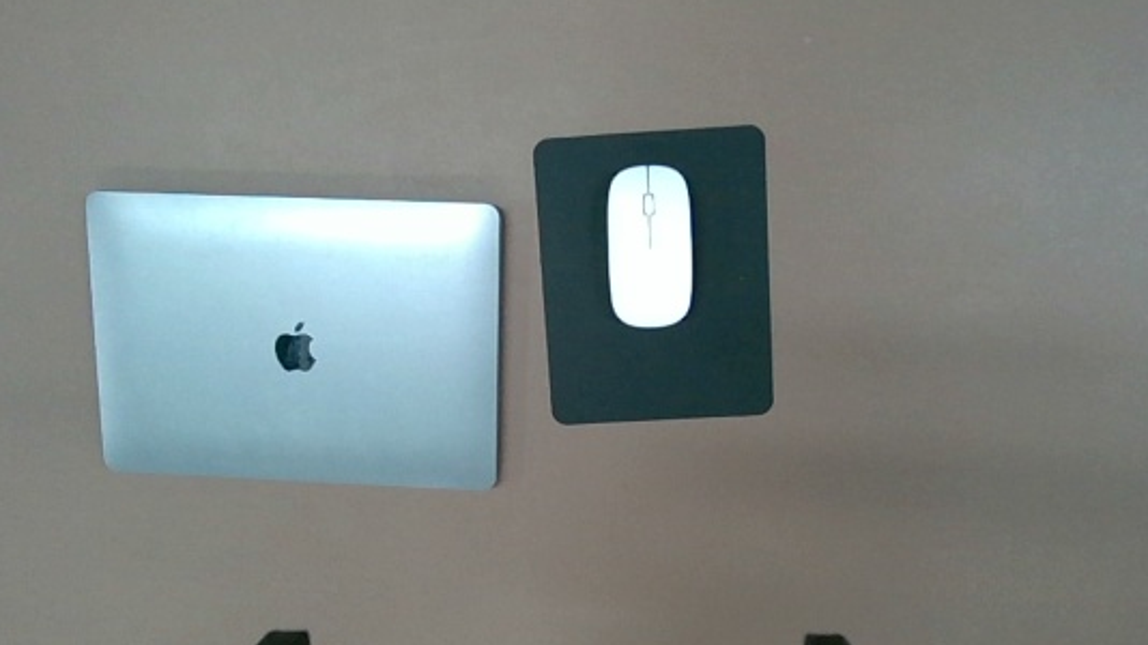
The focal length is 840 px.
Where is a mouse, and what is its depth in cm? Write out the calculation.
Location: (648, 196)
Edges: (649, 166), (649, 327)
Size in the image = 327 − 166 = 161 px
Real size ≈ 11.2 cm
Depth = focal length × real size / size in the image = 840 × 11.2 / 161 = 58.4 cm
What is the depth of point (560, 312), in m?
0.612
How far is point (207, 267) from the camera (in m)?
0.606
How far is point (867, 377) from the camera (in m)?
0.614
